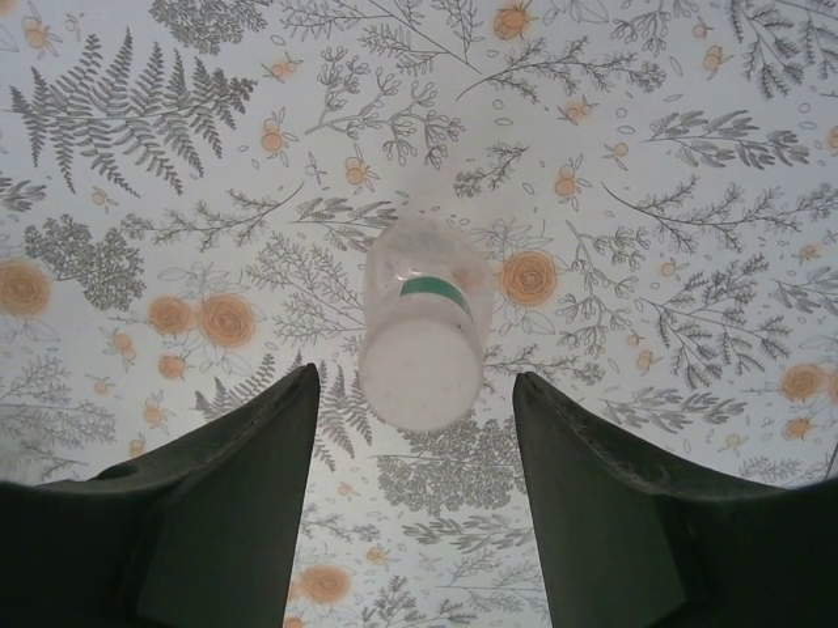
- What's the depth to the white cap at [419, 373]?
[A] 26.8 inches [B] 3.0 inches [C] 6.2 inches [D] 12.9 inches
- C
